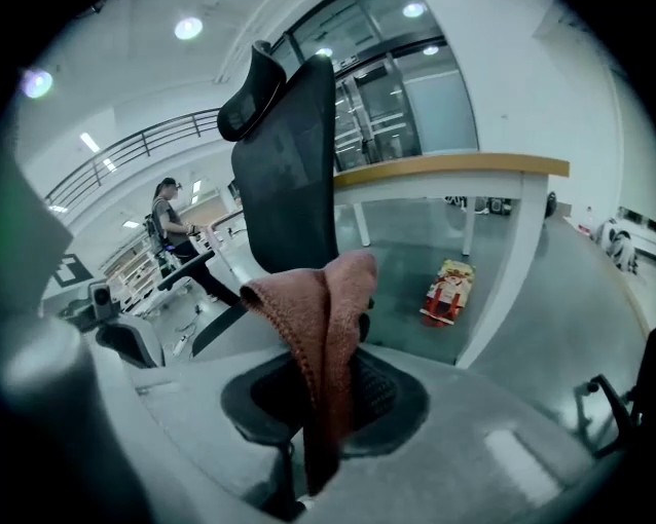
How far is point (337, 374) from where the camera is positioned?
0.082 meters

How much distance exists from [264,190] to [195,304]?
2256 millimetres

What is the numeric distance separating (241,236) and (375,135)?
14.560ft

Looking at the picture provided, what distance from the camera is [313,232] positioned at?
12.64 inches

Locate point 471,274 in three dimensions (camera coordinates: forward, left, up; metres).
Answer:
(0.650, -0.761, -0.065)

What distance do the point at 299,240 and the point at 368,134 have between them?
9.543 ft

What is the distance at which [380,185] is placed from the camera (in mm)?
244

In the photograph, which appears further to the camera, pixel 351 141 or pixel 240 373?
pixel 351 141

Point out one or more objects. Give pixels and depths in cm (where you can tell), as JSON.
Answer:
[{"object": "cloth", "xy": [325, 317]}, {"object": "desk", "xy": [451, 166], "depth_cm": 15.8}]

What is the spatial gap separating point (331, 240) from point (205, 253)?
1.668 ft

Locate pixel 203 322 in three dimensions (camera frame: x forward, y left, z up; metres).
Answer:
(1.353, 1.346, -0.641)

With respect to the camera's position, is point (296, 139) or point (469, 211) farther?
point (469, 211)

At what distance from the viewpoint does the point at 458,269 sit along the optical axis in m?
0.715

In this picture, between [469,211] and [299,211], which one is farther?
[469,211]

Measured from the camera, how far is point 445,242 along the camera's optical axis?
123.2cm

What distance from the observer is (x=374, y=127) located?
6.775 ft

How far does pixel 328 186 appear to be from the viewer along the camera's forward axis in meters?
0.253

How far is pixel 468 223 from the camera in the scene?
85.3cm
